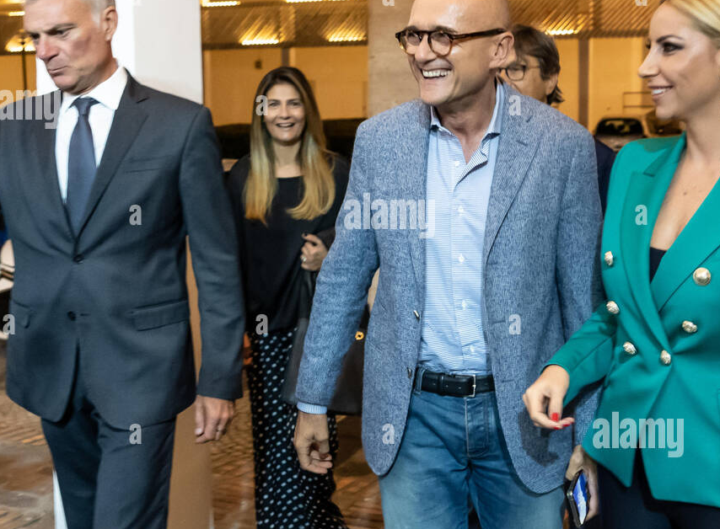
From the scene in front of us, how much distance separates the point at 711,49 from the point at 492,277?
78 centimetres

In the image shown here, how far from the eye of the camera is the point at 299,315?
14.1 ft

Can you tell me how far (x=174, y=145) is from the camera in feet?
9.66

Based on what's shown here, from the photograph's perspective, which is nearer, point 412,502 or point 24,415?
point 412,502

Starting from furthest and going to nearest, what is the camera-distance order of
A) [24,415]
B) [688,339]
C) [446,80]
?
1. [24,415]
2. [446,80]
3. [688,339]

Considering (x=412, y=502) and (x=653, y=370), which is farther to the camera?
(x=412, y=502)

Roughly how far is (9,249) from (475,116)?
7219 mm

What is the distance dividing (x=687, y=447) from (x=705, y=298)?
0.34 meters

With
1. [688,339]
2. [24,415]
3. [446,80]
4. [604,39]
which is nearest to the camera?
[688,339]

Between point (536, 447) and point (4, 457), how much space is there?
4.51 m

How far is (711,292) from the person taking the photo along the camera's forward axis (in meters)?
2.13

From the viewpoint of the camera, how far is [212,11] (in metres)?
29.3

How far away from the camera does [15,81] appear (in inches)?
1249

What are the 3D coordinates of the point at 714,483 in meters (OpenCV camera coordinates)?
(0.79, 0.49, 2.18)

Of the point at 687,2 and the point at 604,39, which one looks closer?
the point at 687,2

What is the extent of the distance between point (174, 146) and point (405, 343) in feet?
3.06

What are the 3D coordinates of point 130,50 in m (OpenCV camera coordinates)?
(-0.87, -0.82, 3.75)

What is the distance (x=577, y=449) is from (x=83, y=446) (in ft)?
4.93

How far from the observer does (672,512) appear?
7.47 feet

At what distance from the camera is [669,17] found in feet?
7.30

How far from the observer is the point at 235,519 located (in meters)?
5.05

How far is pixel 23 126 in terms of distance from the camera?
9.98 ft

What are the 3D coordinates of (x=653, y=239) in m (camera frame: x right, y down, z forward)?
(0.71, -0.06, 2.33)
